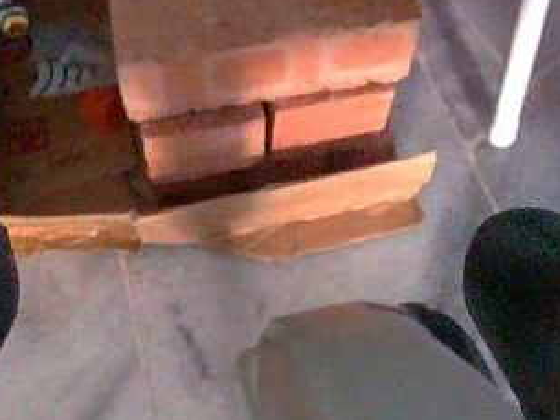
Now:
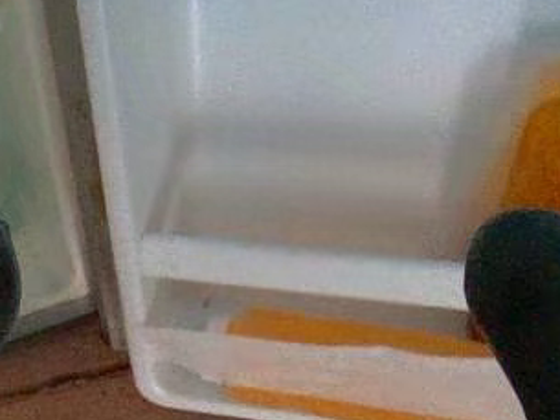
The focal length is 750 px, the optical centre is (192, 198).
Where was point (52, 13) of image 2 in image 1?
out of view
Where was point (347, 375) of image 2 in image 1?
out of view
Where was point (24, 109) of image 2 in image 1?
out of view
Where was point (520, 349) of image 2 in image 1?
on the gripper
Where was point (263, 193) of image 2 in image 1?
out of view
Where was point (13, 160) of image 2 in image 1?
out of view
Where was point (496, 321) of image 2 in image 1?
on the gripper
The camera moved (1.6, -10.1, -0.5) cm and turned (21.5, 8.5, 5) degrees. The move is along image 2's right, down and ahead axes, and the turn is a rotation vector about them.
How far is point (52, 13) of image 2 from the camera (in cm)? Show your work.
In image 1: out of view, so can't triangulate
Depth: about 39.8 cm
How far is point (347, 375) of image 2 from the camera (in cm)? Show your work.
In image 1: out of view, so can't triangulate
Depth: about 37.8 cm
